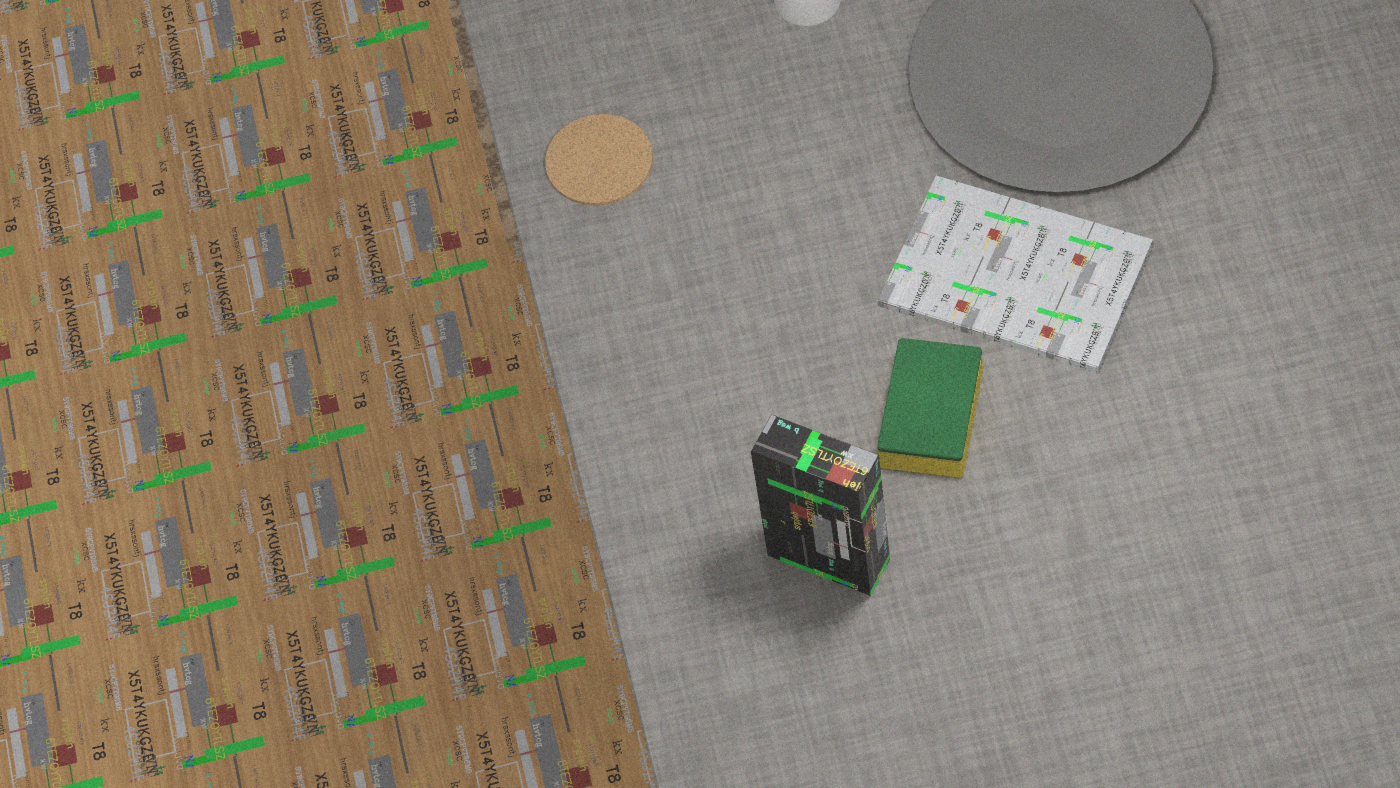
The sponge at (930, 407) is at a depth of eleven feet.
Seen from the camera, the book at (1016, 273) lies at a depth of eleven feet.
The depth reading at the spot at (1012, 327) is eleven feet.
